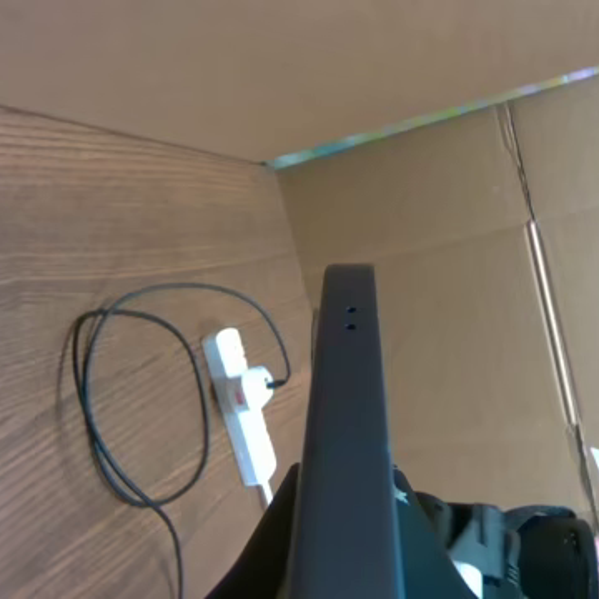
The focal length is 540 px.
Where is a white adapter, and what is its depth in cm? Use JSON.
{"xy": [242, 388], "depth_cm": 66.9}
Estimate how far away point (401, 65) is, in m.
0.643
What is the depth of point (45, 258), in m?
0.482
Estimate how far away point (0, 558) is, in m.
0.384
